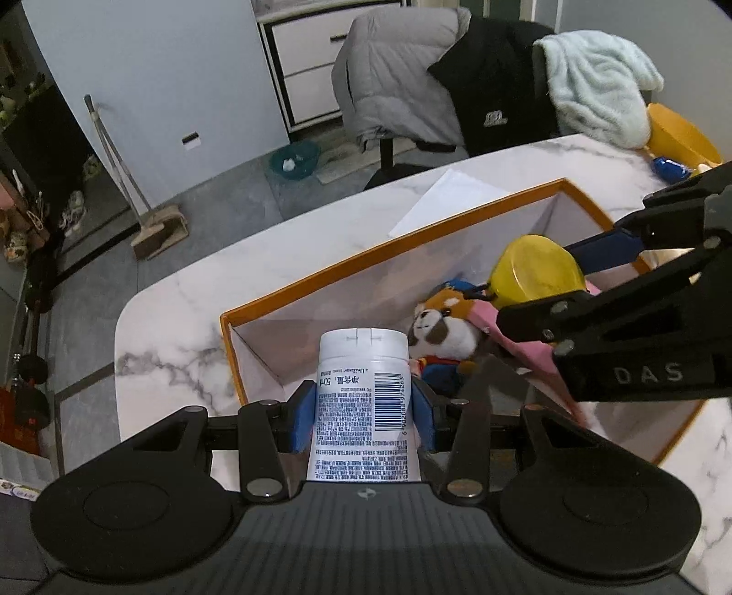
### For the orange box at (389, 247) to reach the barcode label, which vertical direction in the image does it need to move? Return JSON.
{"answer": "down"}

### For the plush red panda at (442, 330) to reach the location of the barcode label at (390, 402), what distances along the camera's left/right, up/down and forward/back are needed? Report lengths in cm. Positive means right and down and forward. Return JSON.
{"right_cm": -4.1, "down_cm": 2.1, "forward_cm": -9.9}

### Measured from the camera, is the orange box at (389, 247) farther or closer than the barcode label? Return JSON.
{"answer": "farther"}

